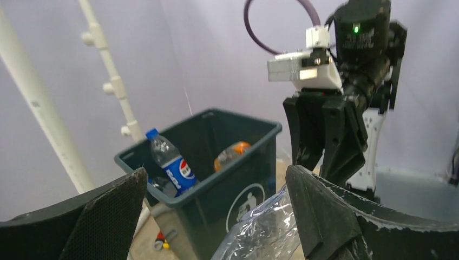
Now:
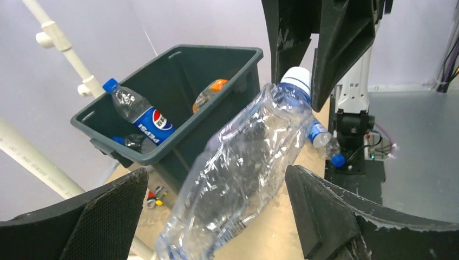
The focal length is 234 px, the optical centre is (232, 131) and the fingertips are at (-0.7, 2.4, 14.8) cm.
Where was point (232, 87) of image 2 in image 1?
[252, 153]
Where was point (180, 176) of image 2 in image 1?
[196, 225]
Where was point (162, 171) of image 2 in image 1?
[183, 217]
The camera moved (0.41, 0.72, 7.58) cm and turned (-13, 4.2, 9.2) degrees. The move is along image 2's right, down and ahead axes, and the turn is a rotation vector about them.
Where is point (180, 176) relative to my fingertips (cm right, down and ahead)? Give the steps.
Match in image 1: (196, 225)
Lens distortion: small, but there's too little parallax to triangulate reliably
Estimated depth ≈ 37.3 cm
Right of the camera = (x - centre x) × depth / focal length = (180 - 232) × 37.3 / 234 = -8.3 cm
Down from the camera = (y - centre y) × depth / focal length = (176 - 131) × 37.3 / 234 = 7.2 cm
From the fingertips = (right, down, depth) - fingertips = (-8.3, 7.2, 37.3) - (-0.7, 2.4, 14.8) = (-7.6, 4.8, 22.5) cm
Is that point where the fingertips would close? no
